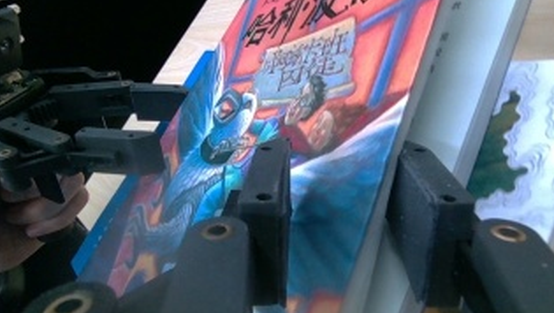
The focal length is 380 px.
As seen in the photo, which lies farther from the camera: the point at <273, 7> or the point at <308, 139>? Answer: the point at <273, 7>
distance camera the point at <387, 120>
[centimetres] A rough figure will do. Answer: 9 centimetres
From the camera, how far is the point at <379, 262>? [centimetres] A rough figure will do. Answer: 8 centimetres
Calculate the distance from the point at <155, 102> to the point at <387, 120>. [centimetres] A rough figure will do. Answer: 18 centimetres
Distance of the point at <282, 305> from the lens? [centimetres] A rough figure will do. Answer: 8 centimetres
